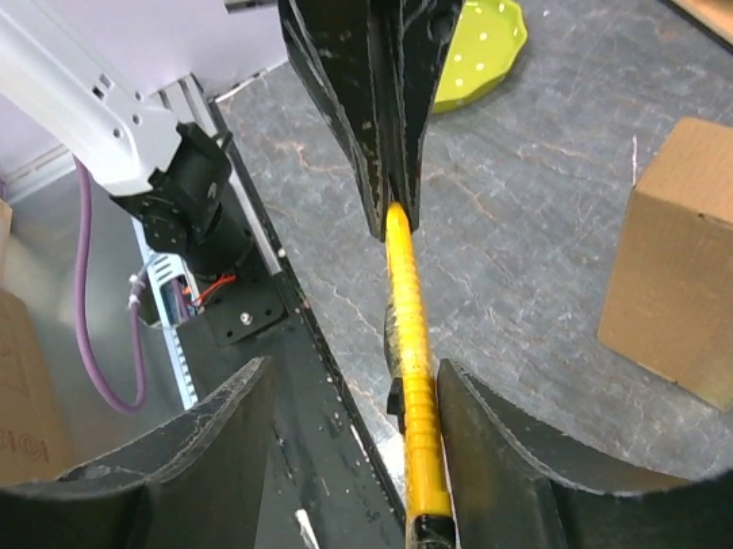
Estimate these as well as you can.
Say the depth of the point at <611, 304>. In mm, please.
~348 millimeters

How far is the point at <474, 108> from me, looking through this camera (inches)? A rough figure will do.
~22 inches

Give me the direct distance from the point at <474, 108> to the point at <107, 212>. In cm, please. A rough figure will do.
~43 centimeters

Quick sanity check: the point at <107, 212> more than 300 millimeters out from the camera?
Yes

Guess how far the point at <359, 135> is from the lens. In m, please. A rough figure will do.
~0.16 meters

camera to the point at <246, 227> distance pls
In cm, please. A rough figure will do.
~54 centimeters

